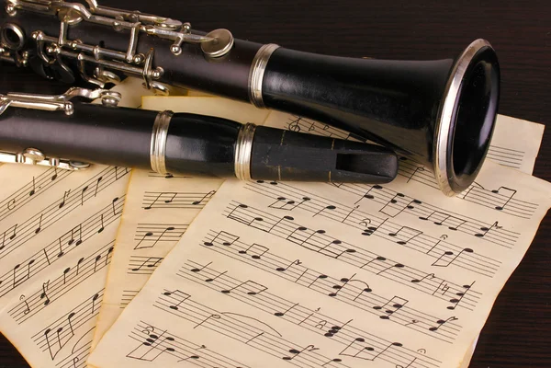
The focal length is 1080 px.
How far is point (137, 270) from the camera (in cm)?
49.1
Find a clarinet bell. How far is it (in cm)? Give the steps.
Position in the image: (398, 104)
Edges: (264, 74), (493, 124)
Apparent span = √((493 − 264)² + (124 − 74)²) = 234 px
Actual span ≈ 10.5 cm
Distance from the camera = focal length × actual span / apparent span = 1080 × 10.5 / 234 = 48.5 cm
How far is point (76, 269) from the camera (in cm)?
49.8
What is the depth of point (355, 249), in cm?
48.4
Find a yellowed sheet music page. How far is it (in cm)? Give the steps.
Position in the image: (500, 150)
Edges: (266, 122), (539, 147)
Apparent span = √((539 − 266)² + (147 − 122)²) = 274 px
Actual span ≈ 13.1 cm
Distance from the camera = focal length × actual span / apparent span = 1080 × 13.1 / 274 = 51.6 cm
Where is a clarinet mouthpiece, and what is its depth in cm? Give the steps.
Position in the image: (319, 159)
Edges: (238, 141), (396, 166)
Apparent span = √((396 − 238)² + (166 − 141)²) = 160 px
Actual span ≈ 7.3 cm
Distance from the camera = focal length × actual span / apparent span = 1080 × 7.3 / 160 = 49.3 cm
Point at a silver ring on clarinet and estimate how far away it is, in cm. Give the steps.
Position in the image: (160, 142)
Edges: (157, 172), (163, 111)
Apparent span = √((163 − 157)² + (172 − 111)²) = 61 px
Actual span ≈ 2.8 cm
Distance from the camera = focal length × actual span / apparent span = 1080 × 2.8 / 61 = 49.6 cm
